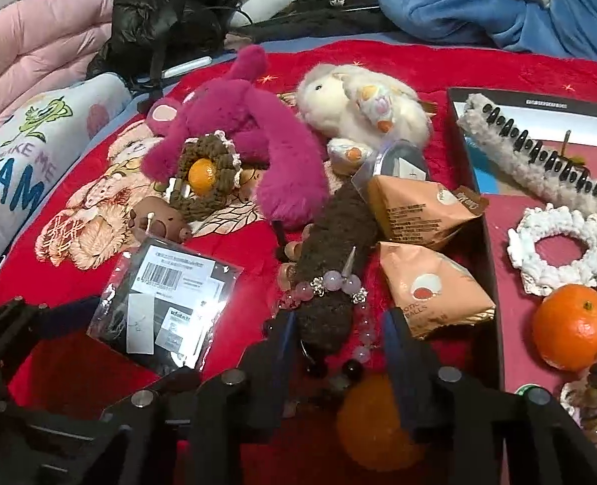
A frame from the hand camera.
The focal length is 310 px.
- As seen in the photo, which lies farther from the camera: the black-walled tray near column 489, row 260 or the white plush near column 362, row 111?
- the white plush
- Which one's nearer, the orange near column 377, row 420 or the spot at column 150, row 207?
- the orange near column 377, row 420
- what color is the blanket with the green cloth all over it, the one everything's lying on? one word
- Red
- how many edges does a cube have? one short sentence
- A cube has 12 edges.
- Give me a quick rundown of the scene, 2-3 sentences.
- A cluttered red cloth with gold details holds stuffed toys, fuzzy and crocheted accessories, a beaded bracelet, small wrapped packets and some round orange fruit. A dark-edged box or tray with more items sits on the right, and puffy clothing and fabric are piled at the back. Black gripper fingers reach in from the bottom.
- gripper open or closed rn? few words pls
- Open, fingers apart
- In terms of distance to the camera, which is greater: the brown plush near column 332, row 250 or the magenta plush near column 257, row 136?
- the magenta plush
